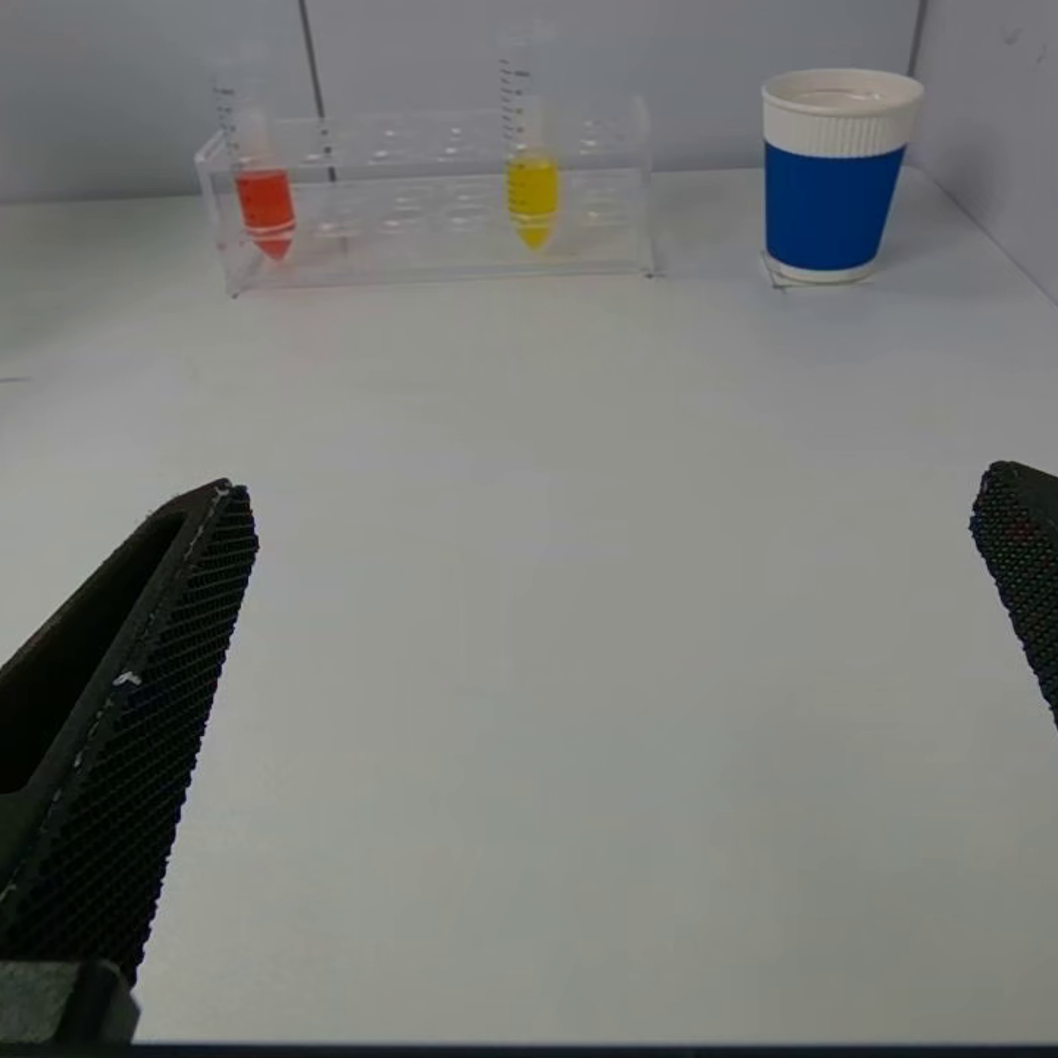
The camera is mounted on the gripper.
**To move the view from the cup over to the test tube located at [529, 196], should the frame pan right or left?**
Left.

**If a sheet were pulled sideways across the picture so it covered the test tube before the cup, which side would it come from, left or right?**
Left.

